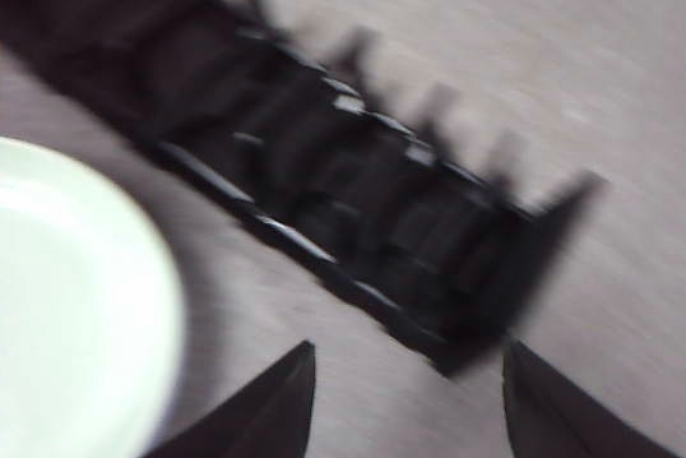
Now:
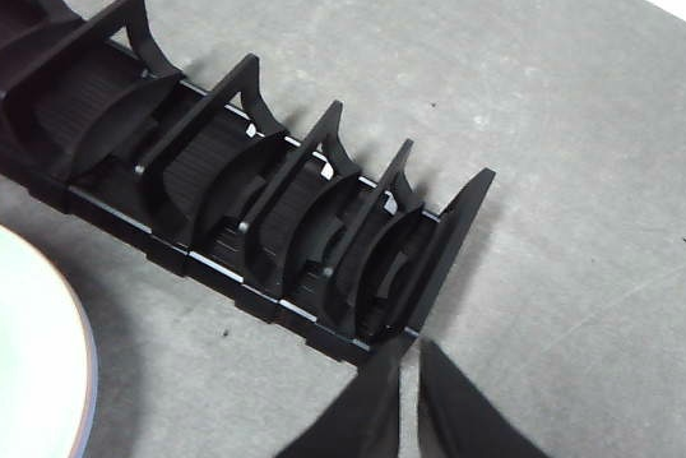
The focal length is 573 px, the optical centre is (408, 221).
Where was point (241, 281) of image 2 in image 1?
[330, 260]
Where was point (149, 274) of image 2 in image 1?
[235, 241]
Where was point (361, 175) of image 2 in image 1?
[450, 161]
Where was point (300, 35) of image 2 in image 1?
[400, 6]
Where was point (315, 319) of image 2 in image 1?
[397, 307]
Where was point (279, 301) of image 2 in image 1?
[362, 284]
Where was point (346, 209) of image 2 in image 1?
[434, 196]
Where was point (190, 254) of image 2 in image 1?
[283, 228]
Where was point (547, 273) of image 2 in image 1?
[631, 287]
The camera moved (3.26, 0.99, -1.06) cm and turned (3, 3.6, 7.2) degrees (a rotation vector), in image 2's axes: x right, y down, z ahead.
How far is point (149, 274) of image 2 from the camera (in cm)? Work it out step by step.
In image 1: (235, 241)
Lens distortion: small
Without the rotation = (235, 241) rotated by (-3, -3.6, -7.2) degrees = (200, 296)
Parallax in x = 200 − 149 = 51 px
Pixels from centre = 200 − 408 = -208 px
Depth = (focal length × move right − pixels from centre × move ahead) / parallax = (573 × 3.26 − (-208) × (-1.06)) / 51 = (1867.98 − 220.48) / 51 = 1647.5 / 51 = 32.3 cm
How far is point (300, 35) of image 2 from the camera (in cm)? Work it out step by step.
In image 1: (400, 6)
Lens distortion: small
Without the rotation = (400, 6) rotated by (-3, -3.6, -7.2) degrees = (340, 44)
Parallax in x = 340 − 300 = 40 px
Pixels from centre = 340 − 408 = -68 px
Depth = (focal length × move right − pixels from centre × move ahead) / parallax = (573 × 3.26 − (-68) × (-1.06)) / 40 = (1867.98 − 72.08) / 40 = 1795.9 / 40 = 44.9 cm
